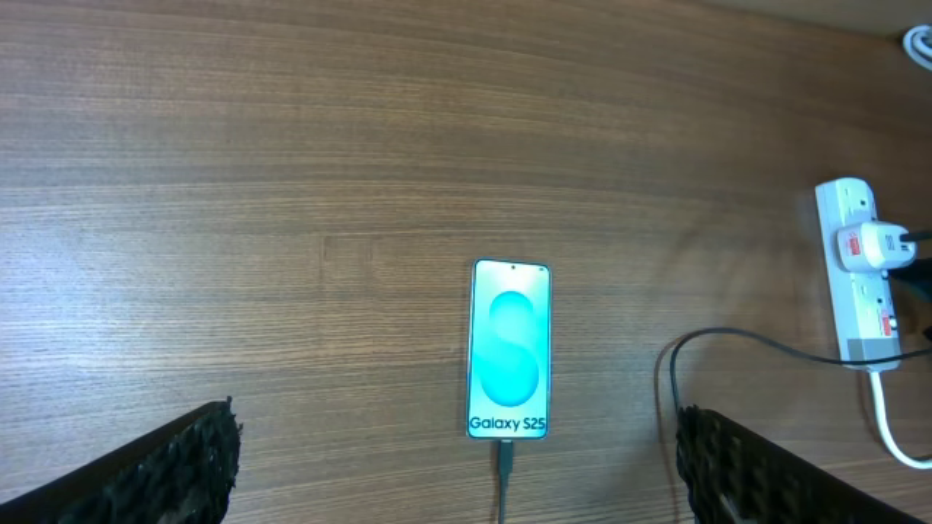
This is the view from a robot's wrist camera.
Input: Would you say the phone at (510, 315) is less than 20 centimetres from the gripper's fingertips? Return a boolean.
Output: false
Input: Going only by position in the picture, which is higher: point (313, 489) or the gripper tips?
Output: the gripper tips
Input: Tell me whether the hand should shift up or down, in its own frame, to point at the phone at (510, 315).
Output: down
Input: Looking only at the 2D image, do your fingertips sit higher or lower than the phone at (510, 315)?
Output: lower
